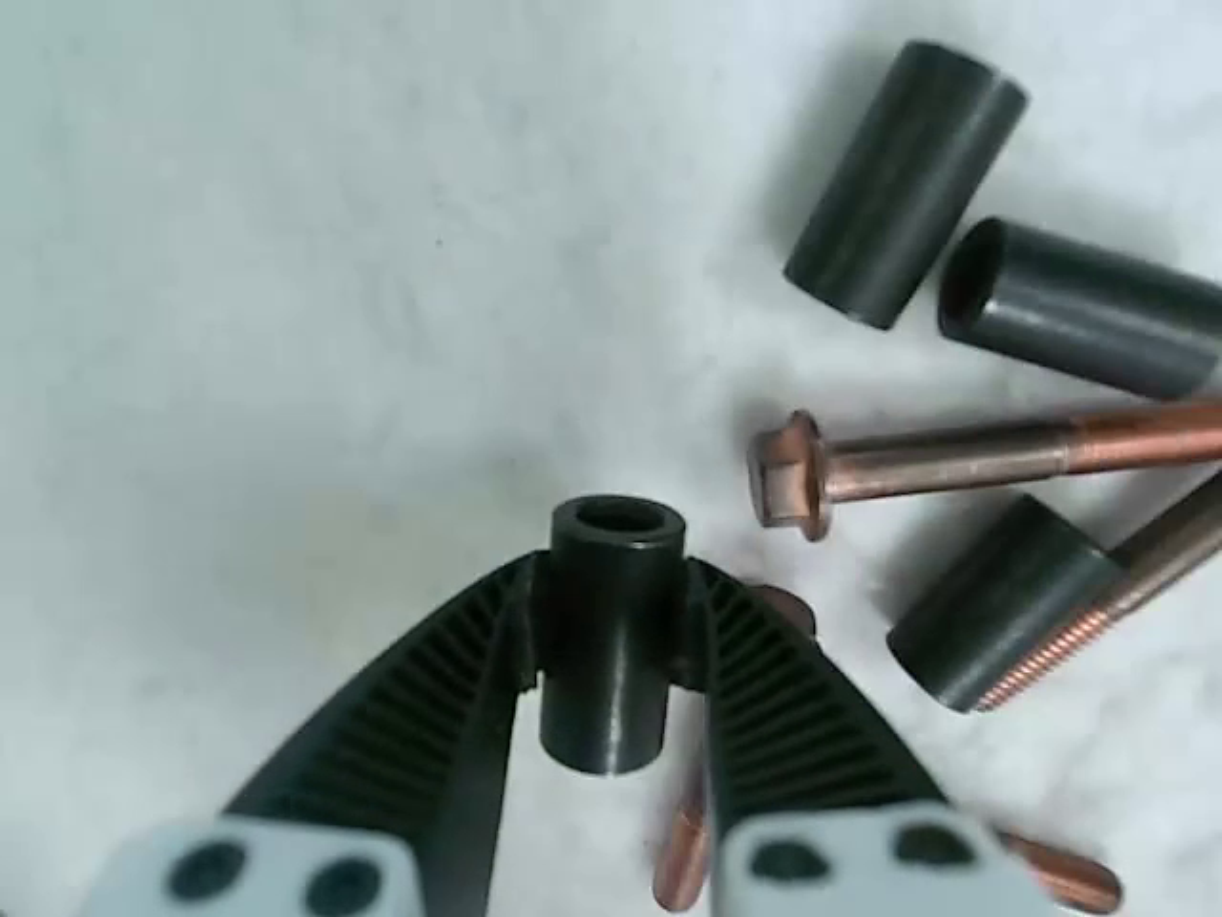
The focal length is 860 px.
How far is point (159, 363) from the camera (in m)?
0.14
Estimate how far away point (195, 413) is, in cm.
14.6
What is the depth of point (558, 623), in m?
0.12
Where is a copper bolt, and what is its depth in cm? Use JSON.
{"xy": [955, 459], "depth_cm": 13.2}
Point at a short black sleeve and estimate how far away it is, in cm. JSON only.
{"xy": [611, 648], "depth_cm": 12.0}
